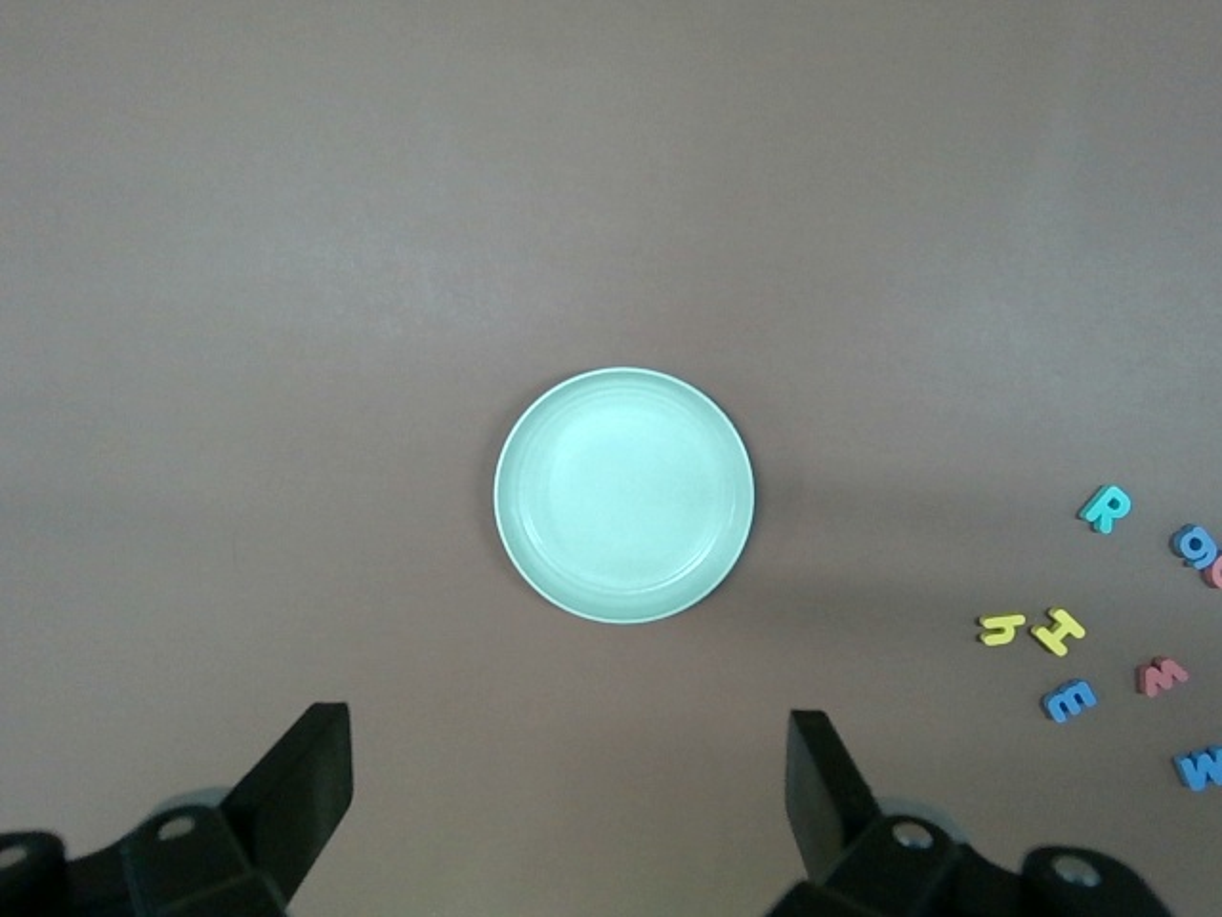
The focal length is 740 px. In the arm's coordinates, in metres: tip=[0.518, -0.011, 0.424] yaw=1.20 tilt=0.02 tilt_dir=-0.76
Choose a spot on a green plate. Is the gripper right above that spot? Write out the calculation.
Green plate: at (625, 488)
Going straight down, the gripper lands at: (607, 489)
Offset right in the image ≈ 0.014 m
Offset up in the image ≈ 0.001 m
Image right, in the arm's axes = (cos(yaw), sin(yaw)) = (cos(1.20), sin(1.20)) = (0.362, 0.932)
Image up, in the arm's axes = (-sin(yaw), cos(yaw)) = (-0.932, 0.362)
Move = offset right × image right + offset up × image up = 0.014 × (0.362, 0.932) + 0.001 × (-0.932, 0.362) = (0.004, 0.013) m
Target = tip + move = (0.518, -0.011) + (0.004, 0.013) = (0.522, 0.002) m
Distance to move = √(0.004² + 0.013²) = 0.014 m
Lined up (within 0.02 m)? 0.014 < 0.02, so yes
